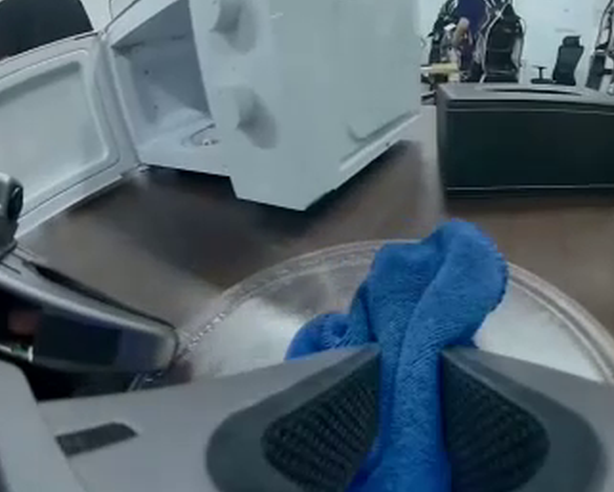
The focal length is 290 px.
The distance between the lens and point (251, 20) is 18 centimetres.
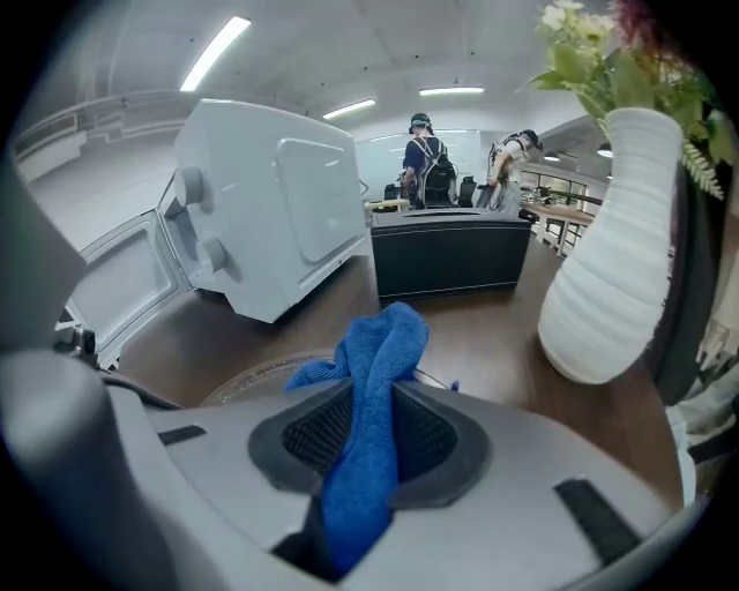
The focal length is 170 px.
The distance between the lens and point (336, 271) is 33 centimetres.
